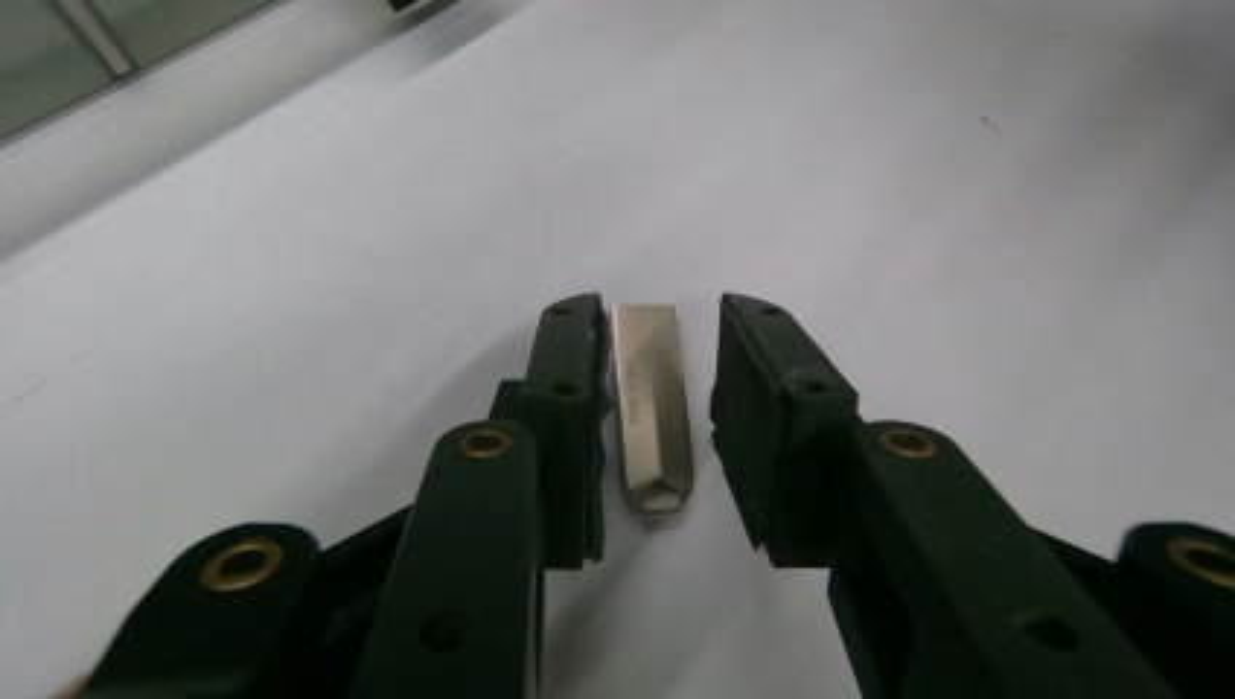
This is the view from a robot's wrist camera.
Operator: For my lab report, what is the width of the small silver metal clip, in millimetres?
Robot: Close to 11 mm.
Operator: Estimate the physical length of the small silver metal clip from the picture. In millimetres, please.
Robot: Around 37 mm, longest side.
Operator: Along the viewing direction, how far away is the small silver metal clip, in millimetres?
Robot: The depth is 108 mm.
